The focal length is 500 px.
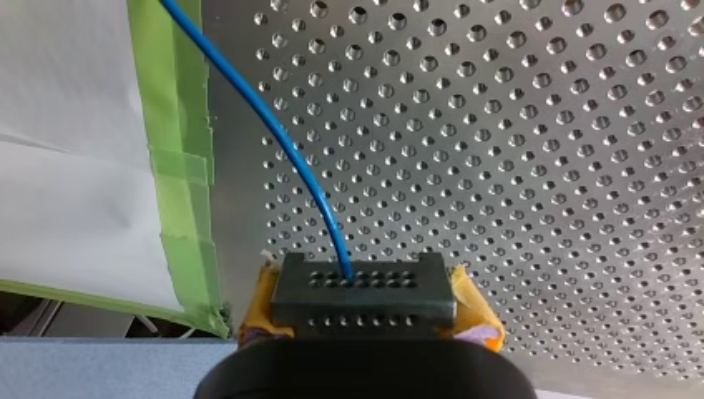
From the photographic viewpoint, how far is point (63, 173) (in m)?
0.38

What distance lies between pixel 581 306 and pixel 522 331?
0.06 meters

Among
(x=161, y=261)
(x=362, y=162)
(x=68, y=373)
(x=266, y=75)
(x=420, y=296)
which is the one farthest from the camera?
(x=68, y=373)

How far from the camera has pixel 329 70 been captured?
0.905 ft

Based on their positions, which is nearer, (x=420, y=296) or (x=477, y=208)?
(x=420, y=296)

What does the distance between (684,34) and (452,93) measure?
4.40 inches

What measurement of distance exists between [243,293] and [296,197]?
144 mm

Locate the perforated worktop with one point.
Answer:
(538, 167)

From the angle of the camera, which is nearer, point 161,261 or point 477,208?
point 477,208

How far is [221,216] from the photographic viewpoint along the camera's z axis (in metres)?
0.38

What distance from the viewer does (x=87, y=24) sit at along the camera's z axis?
27.9 cm

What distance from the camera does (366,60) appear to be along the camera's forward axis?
0.27 meters

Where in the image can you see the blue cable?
(281,138)

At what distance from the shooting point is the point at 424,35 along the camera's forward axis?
255 mm

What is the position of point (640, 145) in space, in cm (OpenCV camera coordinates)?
(16.4, -3.9, 28.9)

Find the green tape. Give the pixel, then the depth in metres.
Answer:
(178, 125), 0.320 metres

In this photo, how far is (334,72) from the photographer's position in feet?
0.91

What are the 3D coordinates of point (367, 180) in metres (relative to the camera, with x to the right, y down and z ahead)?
(0.009, -0.022, 0.331)

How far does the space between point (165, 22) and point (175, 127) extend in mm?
71

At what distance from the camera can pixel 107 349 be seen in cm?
49.9
